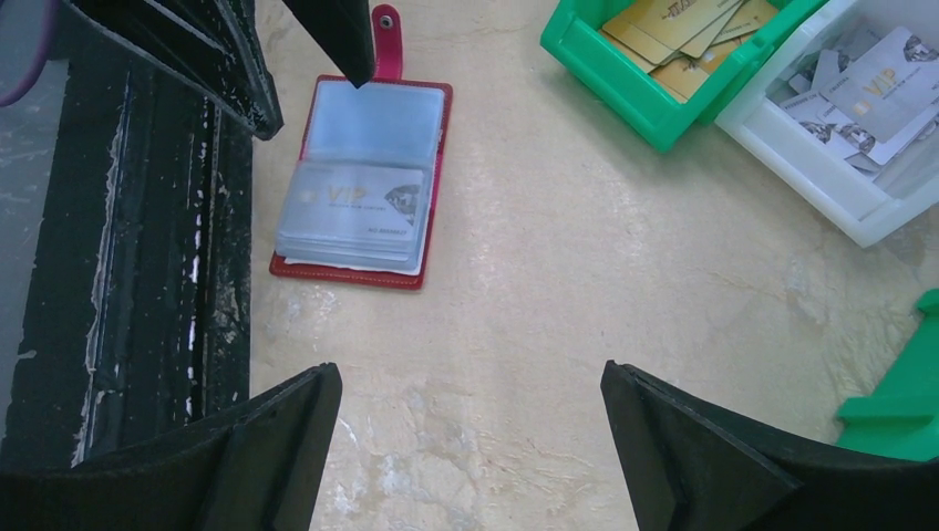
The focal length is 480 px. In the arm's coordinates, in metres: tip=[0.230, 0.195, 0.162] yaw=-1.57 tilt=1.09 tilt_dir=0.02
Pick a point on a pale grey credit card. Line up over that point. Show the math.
Pale grey credit card: pixel (885, 89)
Going straight down, the gripper lands at: (483, 382)
Error right in the image ≈ 0.277 m
Error up in the image ≈ 0.195 m
Image right, in the arm's axes = (cos(yaw), sin(yaw)) = (cos(-1.57), sin(-1.57)) = (0.001, -1.000)
Image up, in the arm's axes = (-sin(yaw), cos(yaw)) = (1.000, 0.001)
Move = error right × image right + error up × image up = 0.277 × (0.001, -1.000) + 0.195 × (1.000, 0.001) = (0.195, -0.277) m
Goal = tip + move = (0.230, 0.195) + (0.195, -0.277) = (0.425, -0.082) m
Length of the move = √(0.195² + (-0.277)²) = 0.339 m
Lined up before moving (within 0.02 m)? 0.339 ≥ 0.02, so no
